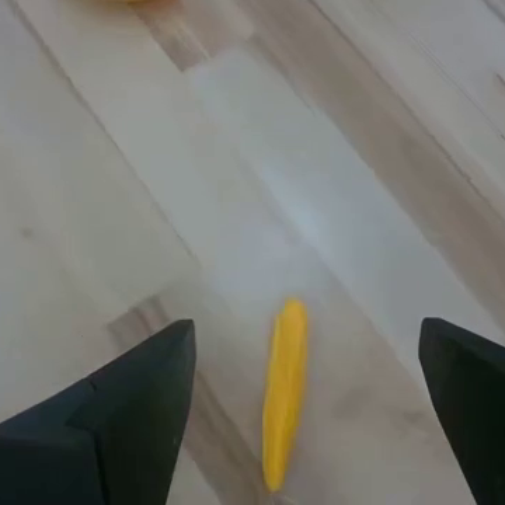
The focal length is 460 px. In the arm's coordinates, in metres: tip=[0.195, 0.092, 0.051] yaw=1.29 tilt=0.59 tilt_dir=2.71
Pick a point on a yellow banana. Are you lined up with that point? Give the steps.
Yellow banana: at (285, 387)
Going straight down, the gripper lands at: (274, 342)
Gap right in the picture ~ 0.004 m
Gap up in the picture ~ -0.017 m
Picture right, in the arm's axes = (cos(yaw), sin(yaw)) = (cos(1.29), sin(1.29)) = (0.277, 0.961)
Picture up, in the arm's axes = (-sin(yaw), cos(yaw)) = (-0.961, 0.277)
Move = gap right * picture right + gap up * picture up = 0.004 * (0.277, 0.961) + (-0.017) * (-0.961, 0.277) = (0.017, -0.001) m
New position = tip + move = (0.195, 0.092) + (0.017, -0.001) = (0.212, 0.091) m
Distance to move = sqrt(0.017**2 + (-0.001)**2) = 0.017 m
Lined up (within 0.02 m)? 0.017 < 0.02, so yes
